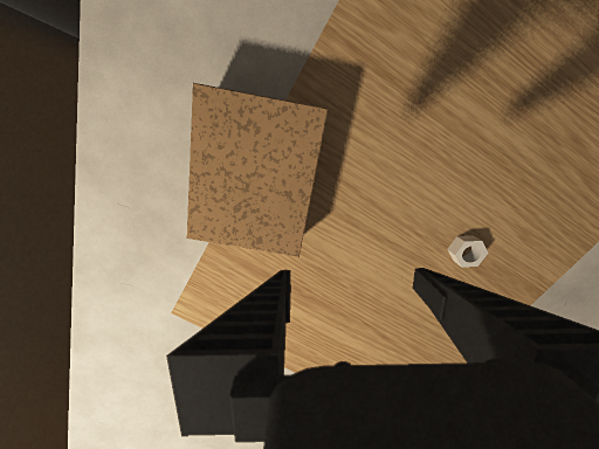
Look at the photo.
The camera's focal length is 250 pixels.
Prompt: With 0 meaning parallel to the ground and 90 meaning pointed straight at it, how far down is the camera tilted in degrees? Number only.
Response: 72

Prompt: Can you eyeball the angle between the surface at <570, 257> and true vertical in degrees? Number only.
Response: 89

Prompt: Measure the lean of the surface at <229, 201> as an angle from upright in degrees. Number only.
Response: 90

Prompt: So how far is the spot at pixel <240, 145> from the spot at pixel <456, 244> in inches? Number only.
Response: 8.2

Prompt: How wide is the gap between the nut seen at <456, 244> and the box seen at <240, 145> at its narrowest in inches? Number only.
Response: 5.6

